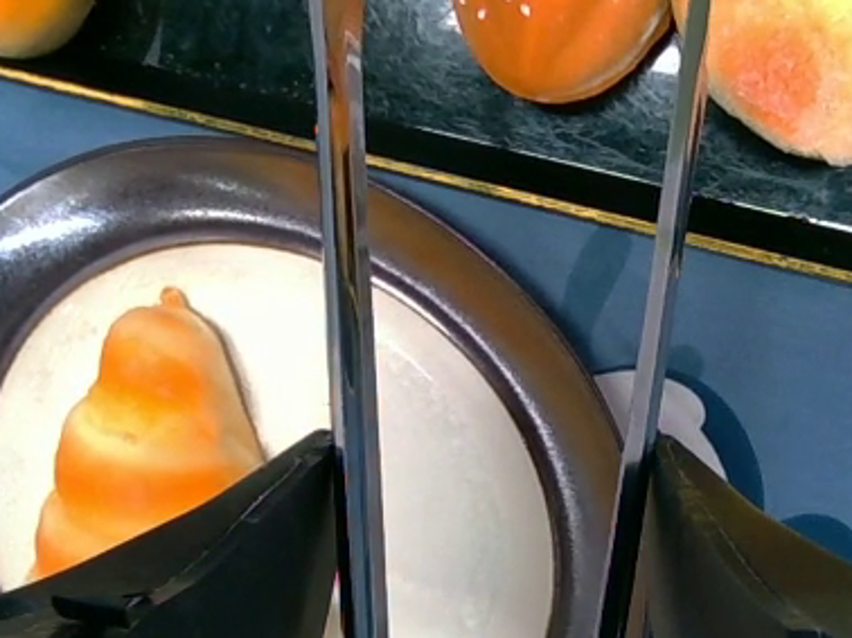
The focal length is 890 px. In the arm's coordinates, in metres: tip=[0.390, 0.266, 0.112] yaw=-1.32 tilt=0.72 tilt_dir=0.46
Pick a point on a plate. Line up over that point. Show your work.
Plate: at (501, 445)
Going straight down, the gripper lands at: (551, 380)
Error right in the picture ≈ -0.016 m
Error up in the picture ≈ -0.021 m
Picture right, in the arm's axes = (cos(yaw), sin(yaw)) = (cos(-1.32), sin(-1.32)) = (0.248, -0.969)
Picture up, in the arm's axes = (-sin(yaw), cos(yaw)) = (0.969, 0.248)
Move = error right × picture right + error up × picture up = -0.016 × (0.248, -0.969) + (-0.021) × (0.969, 0.248) = (-0.024, 0.010) m
Target = tip + move = (0.390, 0.266) + (-0.024, 0.010) = (0.366, 0.276) m
Length of the move = √((-0.024)² + 0.010²) = 0.026 m
Lined up already (within 0.02 m)? 0.026 ≥ 0.02, so no
